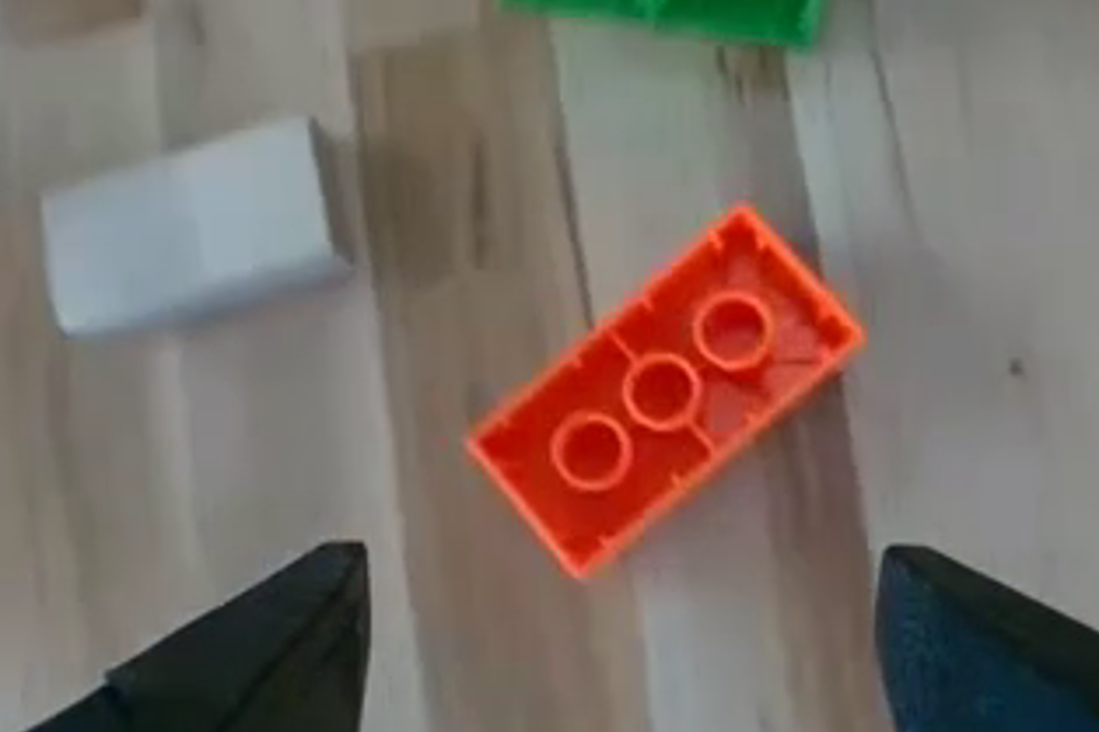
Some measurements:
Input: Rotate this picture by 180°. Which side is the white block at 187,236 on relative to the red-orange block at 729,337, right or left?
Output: Right.
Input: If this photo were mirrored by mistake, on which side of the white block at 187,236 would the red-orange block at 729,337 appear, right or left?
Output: Left.
